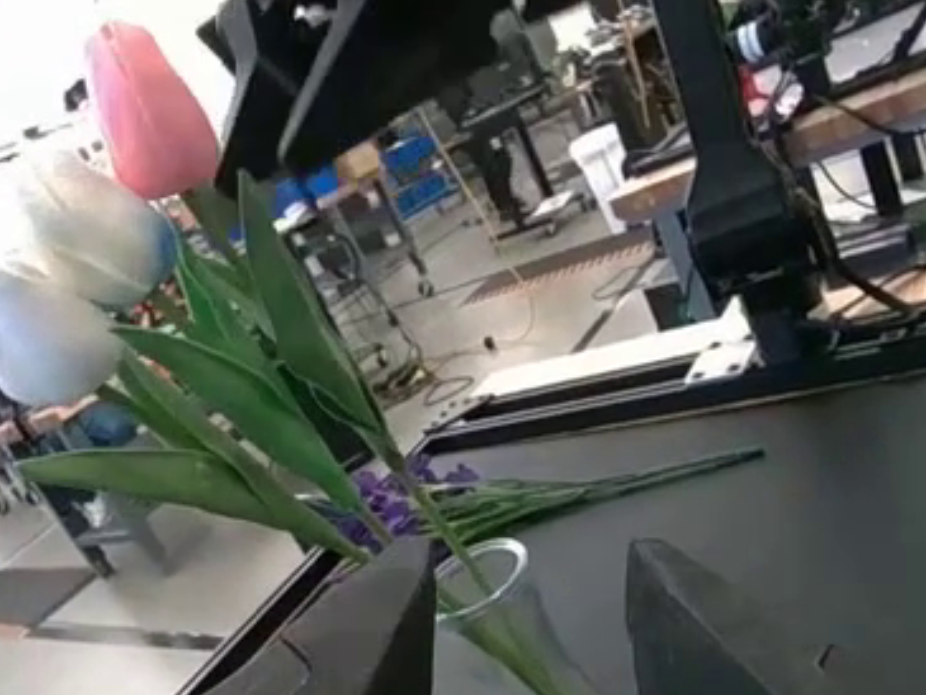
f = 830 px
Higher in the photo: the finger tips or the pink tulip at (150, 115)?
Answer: the pink tulip at (150, 115)
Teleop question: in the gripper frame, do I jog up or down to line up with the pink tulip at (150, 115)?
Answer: up
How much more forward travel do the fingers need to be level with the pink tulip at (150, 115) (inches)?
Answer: 5.3 inches
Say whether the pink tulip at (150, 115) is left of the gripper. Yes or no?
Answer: yes
